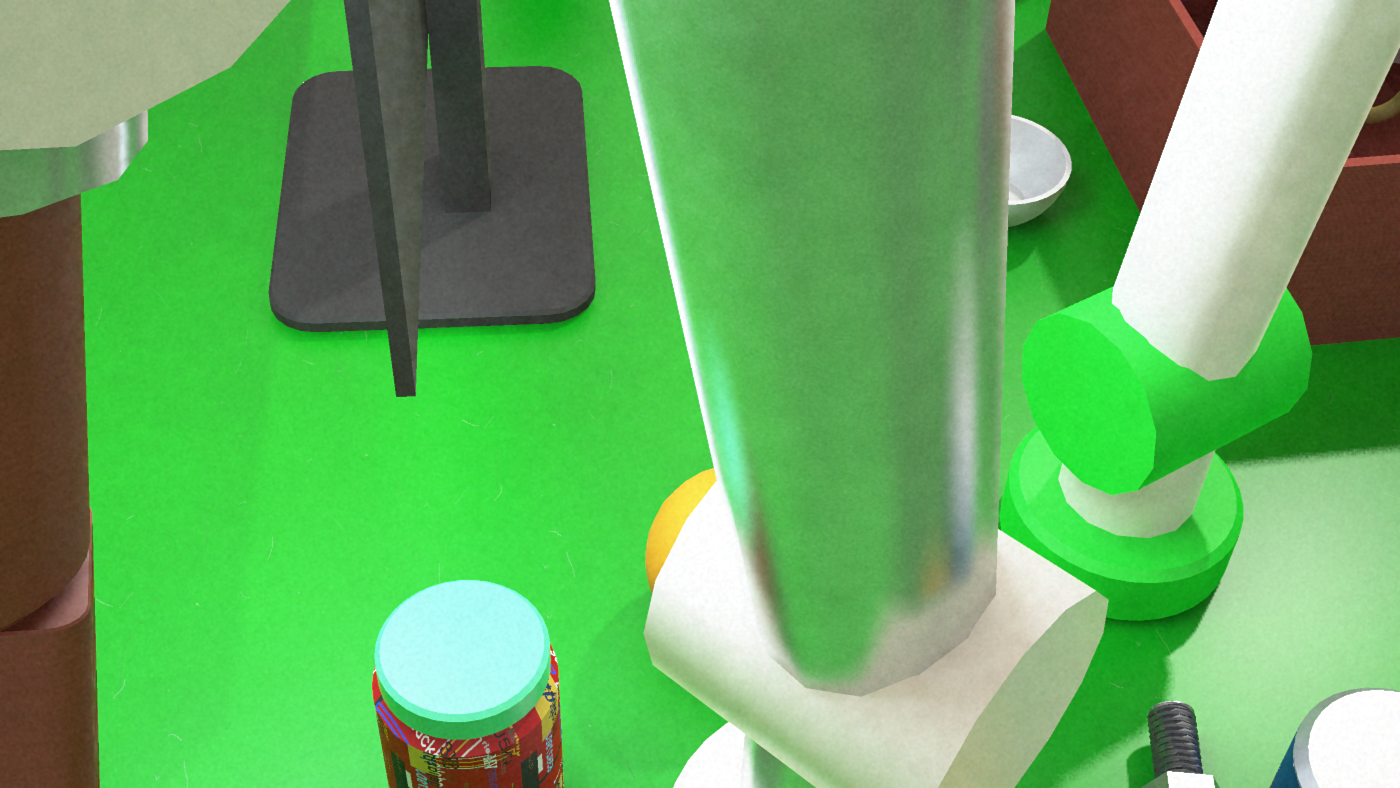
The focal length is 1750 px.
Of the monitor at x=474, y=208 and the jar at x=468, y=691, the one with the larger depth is the monitor.
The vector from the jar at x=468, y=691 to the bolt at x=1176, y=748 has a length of 29 centimeters.
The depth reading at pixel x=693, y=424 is 86 centimeters.
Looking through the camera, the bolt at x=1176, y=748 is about 71 centimeters away.
